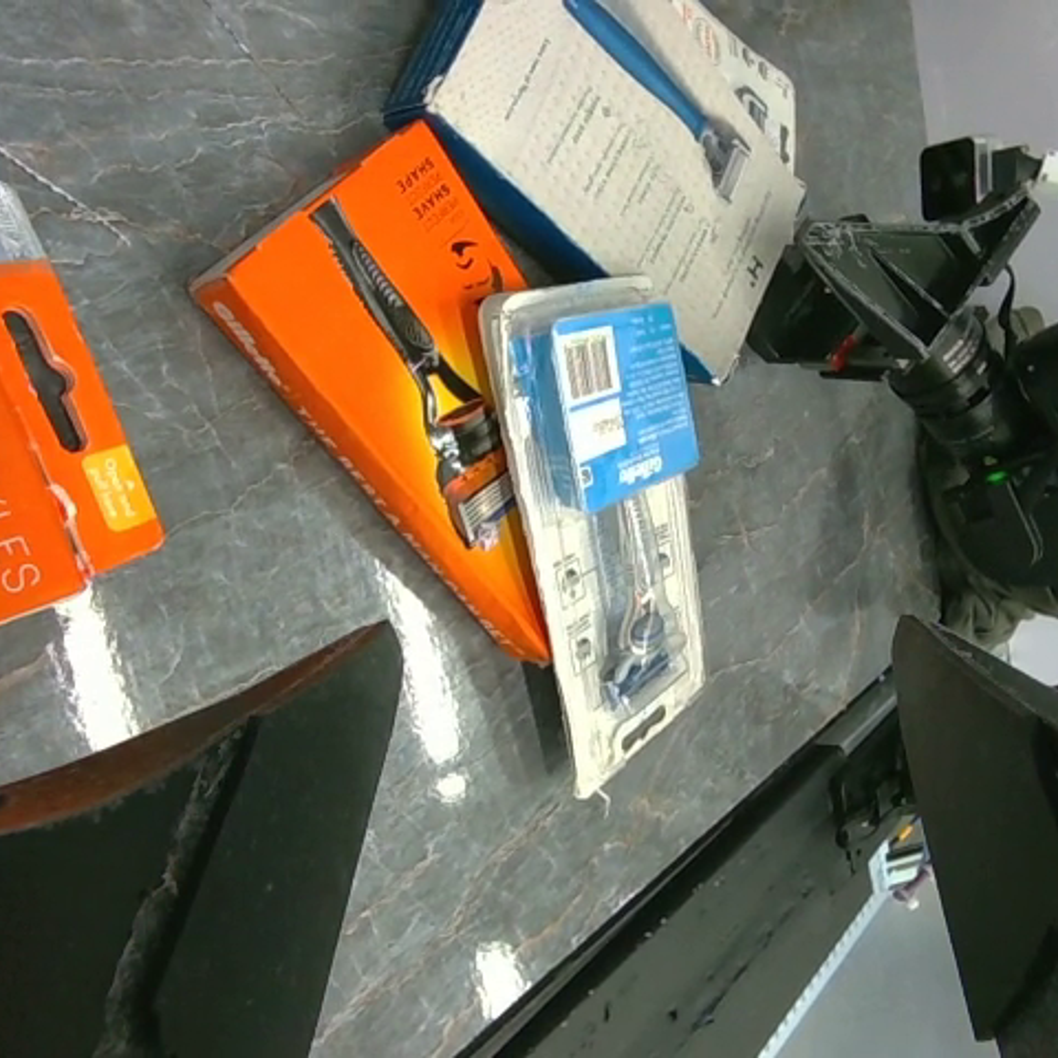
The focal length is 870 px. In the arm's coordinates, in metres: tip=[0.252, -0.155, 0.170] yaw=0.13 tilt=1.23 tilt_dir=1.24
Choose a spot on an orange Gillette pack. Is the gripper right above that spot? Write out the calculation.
Orange Gillette pack: at (355, 296)
Spot straight below the gripper: (213, 643)
Offset right in the picture ≈ 0.026 m
Offset up in the picture ≈ 0.108 m
Picture right, in the arm's axes = (cos(yaw), sin(yaw)) = (cos(0.13), sin(0.13)) = (0.992, 0.130)
Picture up, in the arm's axes = (-sin(yaw), cos(yaw)) = (-0.130, 0.992)
Move = offset right × picture right + offset up × picture up = 0.026 × (0.992, 0.130) + 0.108 × (-0.130, 0.992) = (0.012, 0.111) m
New position = tip + move = (0.252, -0.155) + (0.012, 0.111) = (0.264, -0.044) m
Distance to move = √(0.012² + 0.111²) = 0.112 m
Lined up (within 0.02 m)? 0.112 ≥ 0.02, so no
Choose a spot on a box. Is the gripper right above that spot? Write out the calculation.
Box: at (589, 166)
Spot straight below the gripper: (213, 643)
Offset right in the picture ≈ 0.113 m
Offset up in the picture ≈ 0.184 m
Picture right, in the arm's axes = (cos(yaw), sin(yaw)) = (cos(0.13), sin(0.13)) = (0.992, 0.130)
Picture up, in the arm's axes = (-sin(yaw), cos(yaw)) = (-0.130, 0.992)
Move = offset right × picture right + offset up × picture up = 0.113 × (0.992, 0.130) + 0.184 × (-0.130, 0.992) = (0.088, 0.197) m
New position = tip + move = (0.252, -0.155) + (0.088, 0.197) = (0.340, 0.042) m
Distance to move = √(0.088² + 0.197²) = 0.216 m
Lined up (within 0.02 m)? 0.216 ≥ 0.02, so no
